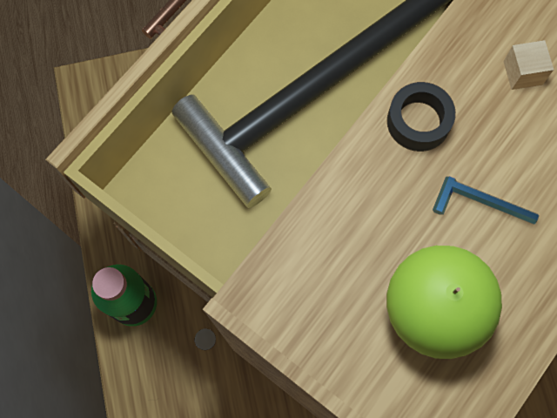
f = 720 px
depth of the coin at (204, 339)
31.2 inches
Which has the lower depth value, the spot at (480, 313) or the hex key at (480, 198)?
the spot at (480, 313)
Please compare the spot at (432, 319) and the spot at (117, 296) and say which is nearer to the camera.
the spot at (432, 319)
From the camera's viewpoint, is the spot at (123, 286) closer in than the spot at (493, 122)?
no
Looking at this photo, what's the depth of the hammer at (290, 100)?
24.8 inches
